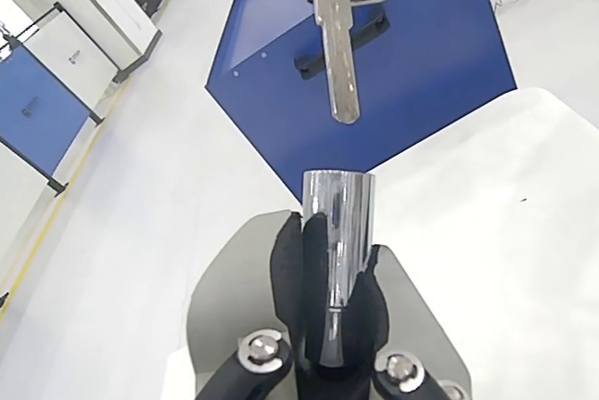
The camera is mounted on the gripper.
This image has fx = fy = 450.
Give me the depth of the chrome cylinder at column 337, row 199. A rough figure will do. Roughly 5 in from the viewpoint.
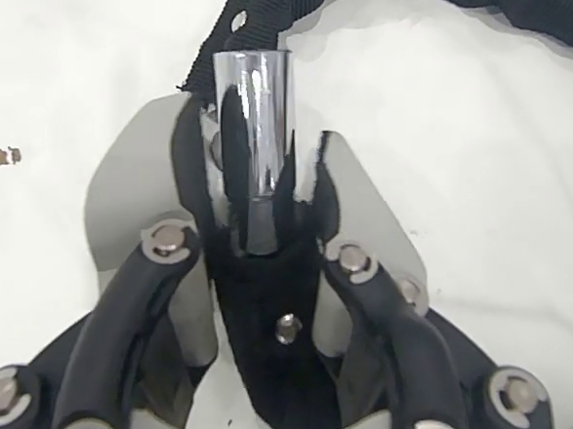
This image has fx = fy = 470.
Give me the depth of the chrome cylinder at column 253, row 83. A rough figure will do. Roughly 4 in from the viewpoint.
